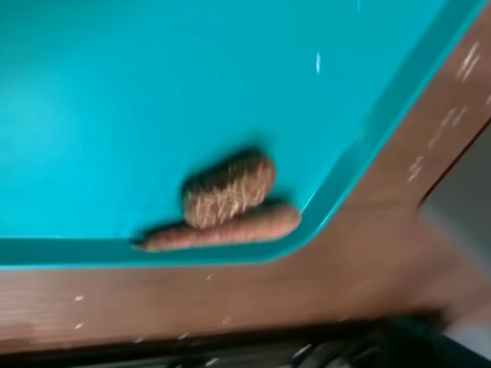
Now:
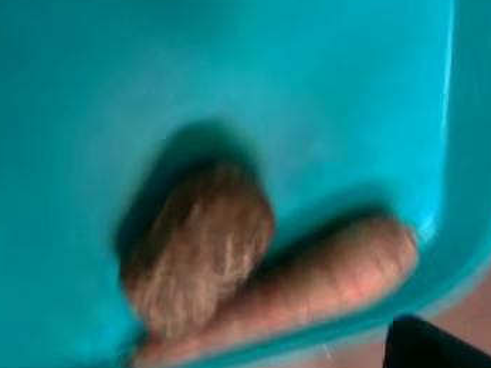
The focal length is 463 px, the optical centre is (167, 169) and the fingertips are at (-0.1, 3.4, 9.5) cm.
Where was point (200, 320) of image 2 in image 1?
[221, 222]
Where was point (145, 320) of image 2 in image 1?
[199, 214]
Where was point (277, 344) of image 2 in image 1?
[230, 250]
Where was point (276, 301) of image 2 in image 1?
[241, 227]
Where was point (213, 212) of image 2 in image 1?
[265, 172]
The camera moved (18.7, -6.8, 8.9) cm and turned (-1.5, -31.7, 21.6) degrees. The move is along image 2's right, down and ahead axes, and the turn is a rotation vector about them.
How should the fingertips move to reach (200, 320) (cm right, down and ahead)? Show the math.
In image 1: (221, 222)
Lens distortion: small
Without the rotation = (221, 222) rotated by (1.5, 31.7, -21.6) degrees = (546, 135)
Parallax in x = 546 - 200 = 346 px
Pixels from centre = 546 - 167 = 379 px
Depth = (focal length * move right - pixels from centre * move ahead) / parallax = (463 * 18.7 - 379 * 8.9) / 346 = (8658.1 - 3373.1) / 346 = 5285 / 346 = 15.3 cm
Right of the camera = (x - centre x) * depth / focal length = (200 - 167) * 15.3 / 463 = 1.1 cm
Down from the camera = (y - centre y) * depth / focal length = (320 - 169) * 15.3 / 463 = 5.0 cm
Offset = (right, down, depth) - fingertips = (1.1, 5.0, 15.3) - (-0.1, 3.4, 9.5) = (1.2, 1.6, 5.8) cm
Between the fingers? no
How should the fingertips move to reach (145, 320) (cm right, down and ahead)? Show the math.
In image 1: (199, 214)
Lens distortion: small
Without the rotation = (199, 214) rotated by (1.5, 31.7, -21.6) degrees = (509, 136)
Parallax in x = 509 - 145 = 364 px
Pixels from centre = 509 - 167 = 342 px
Depth = (focal length * move right - pixels from centre * move ahead) / parallax = (463 * 18.7 - 342 * 8.9) / 364 = (8658.1 - 3043.8) / 364 = 5614.3 / 364 = 15.4 cm
Right of the camera = (x - centre x) * depth / focal length = (145 - 167) * 15.4 / 463 = -0.7 cm
Down from the camera = (y - centre y) * depth / focal length = (320 - 169) * 15.4 / 463 = 5.0 cm
Offset = (right, down, depth) - fingertips = (-0.7, 5.0, 15.4) - (-0.1, 3.4, 9.5) = (-0.6, 1.6, 5.9) cm
Between the fingers? no
